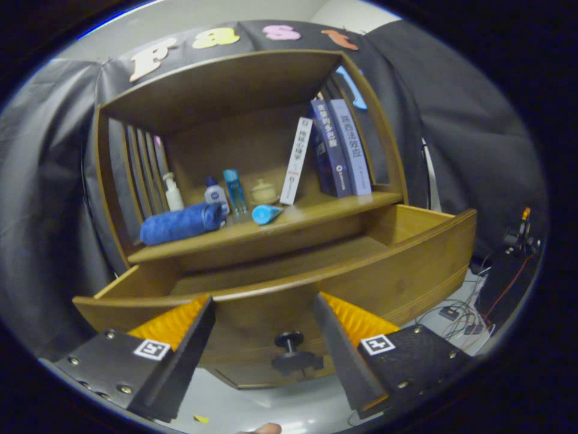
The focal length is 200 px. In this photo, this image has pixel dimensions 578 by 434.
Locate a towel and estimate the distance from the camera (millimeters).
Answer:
[181, 223], 334 millimeters

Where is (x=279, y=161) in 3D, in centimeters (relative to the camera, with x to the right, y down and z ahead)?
(-2.9, -20.8, 62.6)

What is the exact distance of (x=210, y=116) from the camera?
1.679 feet

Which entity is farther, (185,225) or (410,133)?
(410,133)

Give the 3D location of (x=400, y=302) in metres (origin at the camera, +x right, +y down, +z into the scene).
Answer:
(0.126, 0.103, 0.170)

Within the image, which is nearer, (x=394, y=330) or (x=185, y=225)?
(x=394, y=330)

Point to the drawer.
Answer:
[295,271]

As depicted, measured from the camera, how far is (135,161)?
0.390m

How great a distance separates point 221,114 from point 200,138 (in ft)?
0.392

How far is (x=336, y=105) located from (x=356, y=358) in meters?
0.472

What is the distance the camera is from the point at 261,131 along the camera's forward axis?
1.953ft

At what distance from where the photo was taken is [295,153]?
460 millimetres

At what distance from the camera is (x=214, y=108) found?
46.6cm

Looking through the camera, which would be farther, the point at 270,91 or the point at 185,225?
the point at 270,91

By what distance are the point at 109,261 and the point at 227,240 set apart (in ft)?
2.132

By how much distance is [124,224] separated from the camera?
283 millimetres

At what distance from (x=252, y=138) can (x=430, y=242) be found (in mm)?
601

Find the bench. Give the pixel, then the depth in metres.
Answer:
(307, 217), 0.321 metres

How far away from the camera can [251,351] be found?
14.8 cm

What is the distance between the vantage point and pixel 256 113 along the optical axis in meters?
0.578
